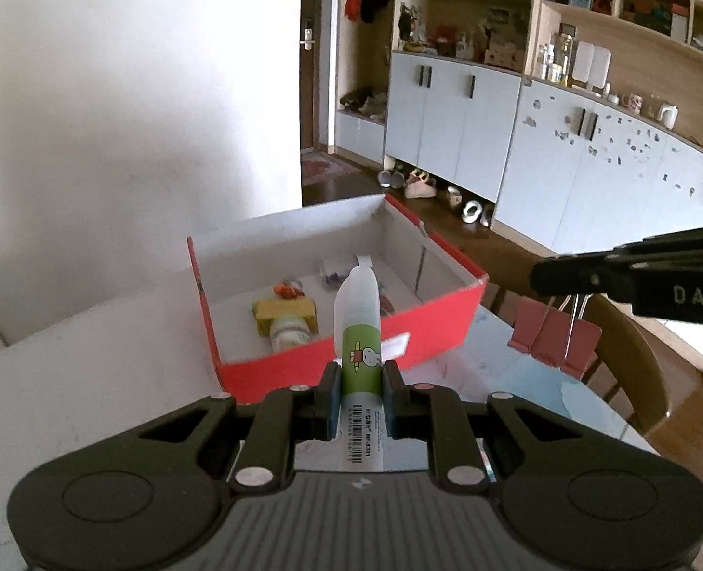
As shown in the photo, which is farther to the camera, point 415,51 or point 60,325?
point 415,51

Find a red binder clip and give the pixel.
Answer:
(552, 337)

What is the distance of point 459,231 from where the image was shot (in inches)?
83.03

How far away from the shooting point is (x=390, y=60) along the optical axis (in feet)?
7.025

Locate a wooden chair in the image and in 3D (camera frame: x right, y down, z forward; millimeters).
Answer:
(623,349), at (394, 93, 411)

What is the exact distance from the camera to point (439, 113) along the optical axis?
203.7 centimetres

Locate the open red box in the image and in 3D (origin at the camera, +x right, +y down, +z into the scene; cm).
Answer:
(292,374), at (-5.0, 7.5, 29.6)

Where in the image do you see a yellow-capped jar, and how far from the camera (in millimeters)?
[287,322], 384 millimeters

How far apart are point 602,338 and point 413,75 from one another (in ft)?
7.073

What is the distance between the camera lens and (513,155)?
1770mm

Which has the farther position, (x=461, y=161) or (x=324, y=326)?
(x=461, y=161)

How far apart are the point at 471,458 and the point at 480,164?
7.154 feet

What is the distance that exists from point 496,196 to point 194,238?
1.960m

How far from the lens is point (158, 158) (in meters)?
0.937

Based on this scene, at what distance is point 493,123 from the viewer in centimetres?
177.9

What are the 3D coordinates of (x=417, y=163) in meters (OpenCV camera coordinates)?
(0.448, -0.840, 2.375)

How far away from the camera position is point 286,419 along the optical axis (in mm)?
85

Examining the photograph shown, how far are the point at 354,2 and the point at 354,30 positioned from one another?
9.96 inches

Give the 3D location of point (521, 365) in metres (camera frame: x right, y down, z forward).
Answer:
(0.206, 0.098, 0.400)

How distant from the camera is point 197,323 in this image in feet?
1.443

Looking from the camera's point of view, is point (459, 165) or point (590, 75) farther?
point (459, 165)

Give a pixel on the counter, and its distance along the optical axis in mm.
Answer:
[99,358], 378 mm
